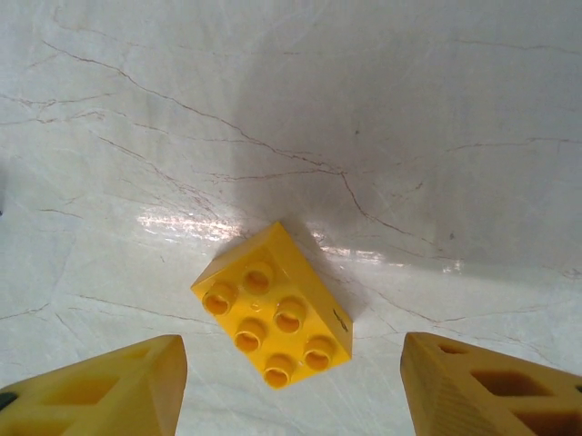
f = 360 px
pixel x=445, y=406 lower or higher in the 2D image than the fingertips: lower
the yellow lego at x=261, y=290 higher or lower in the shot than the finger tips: higher
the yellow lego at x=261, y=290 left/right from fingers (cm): 1 left
